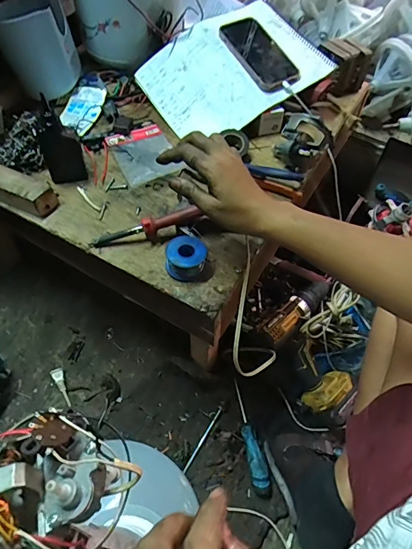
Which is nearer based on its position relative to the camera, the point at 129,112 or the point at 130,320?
the point at 129,112

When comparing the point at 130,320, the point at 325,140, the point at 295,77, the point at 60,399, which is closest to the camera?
the point at 325,140

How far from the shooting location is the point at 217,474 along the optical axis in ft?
2.209

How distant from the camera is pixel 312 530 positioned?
53.0cm

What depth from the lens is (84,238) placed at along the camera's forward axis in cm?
56.0

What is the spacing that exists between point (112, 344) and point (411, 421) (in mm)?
567

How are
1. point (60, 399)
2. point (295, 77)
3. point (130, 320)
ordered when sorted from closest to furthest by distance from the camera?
1. point (295, 77)
2. point (60, 399)
3. point (130, 320)

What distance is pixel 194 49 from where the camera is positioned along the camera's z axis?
724 millimetres

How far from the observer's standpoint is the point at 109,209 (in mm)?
596

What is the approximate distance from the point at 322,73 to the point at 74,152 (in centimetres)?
47.4

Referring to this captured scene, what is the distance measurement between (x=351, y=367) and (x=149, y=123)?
1.983 ft

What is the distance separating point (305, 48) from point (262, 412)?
68.5cm

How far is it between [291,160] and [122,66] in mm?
408

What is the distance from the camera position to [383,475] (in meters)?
0.462

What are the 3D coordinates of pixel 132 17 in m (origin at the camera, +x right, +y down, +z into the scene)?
(-0.129, -0.450, 0.693)

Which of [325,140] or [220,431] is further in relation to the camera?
[220,431]

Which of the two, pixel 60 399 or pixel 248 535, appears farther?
pixel 60 399

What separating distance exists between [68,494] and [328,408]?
505 mm

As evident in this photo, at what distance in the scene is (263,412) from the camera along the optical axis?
0.751m

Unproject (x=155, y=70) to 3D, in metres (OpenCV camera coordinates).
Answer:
(-0.094, -0.378, 0.733)

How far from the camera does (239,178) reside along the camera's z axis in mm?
432

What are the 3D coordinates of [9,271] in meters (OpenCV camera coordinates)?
(-0.443, -0.006, 0.891)

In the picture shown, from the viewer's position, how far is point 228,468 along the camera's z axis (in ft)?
2.227
